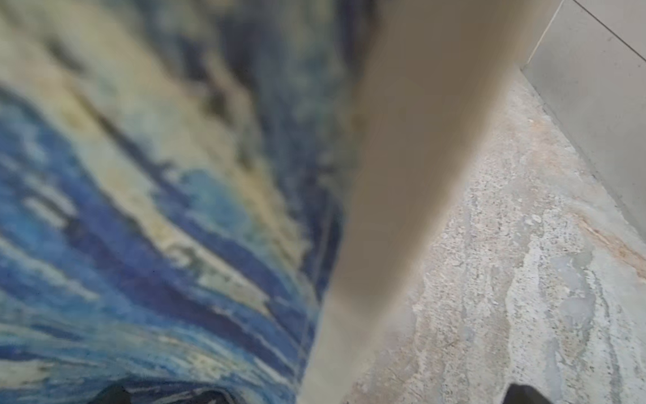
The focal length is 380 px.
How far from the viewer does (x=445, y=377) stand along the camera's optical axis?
0.176 m

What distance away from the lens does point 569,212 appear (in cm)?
25.6

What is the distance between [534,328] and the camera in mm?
198

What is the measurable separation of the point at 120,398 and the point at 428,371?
0.431 ft

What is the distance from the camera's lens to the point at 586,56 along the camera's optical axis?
369 mm

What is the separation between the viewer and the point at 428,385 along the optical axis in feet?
0.566

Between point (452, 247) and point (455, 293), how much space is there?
0.093ft

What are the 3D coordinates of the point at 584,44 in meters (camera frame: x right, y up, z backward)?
(0.257, 0.145, -0.372)

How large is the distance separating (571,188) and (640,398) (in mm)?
130

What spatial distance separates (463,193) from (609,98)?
0.698ft

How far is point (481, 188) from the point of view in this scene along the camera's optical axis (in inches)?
10.08

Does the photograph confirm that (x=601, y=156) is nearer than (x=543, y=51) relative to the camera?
Yes

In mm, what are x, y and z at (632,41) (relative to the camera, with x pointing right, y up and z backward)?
(267, 130, -327)

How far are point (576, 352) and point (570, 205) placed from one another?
0.336 ft

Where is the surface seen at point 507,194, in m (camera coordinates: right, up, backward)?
(0.123, 0.005, -0.257)

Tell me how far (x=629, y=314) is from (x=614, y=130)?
0.201 metres

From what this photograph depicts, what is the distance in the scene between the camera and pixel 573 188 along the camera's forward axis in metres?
0.271

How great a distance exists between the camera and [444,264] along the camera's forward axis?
21.4 cm

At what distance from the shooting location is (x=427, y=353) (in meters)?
0.181
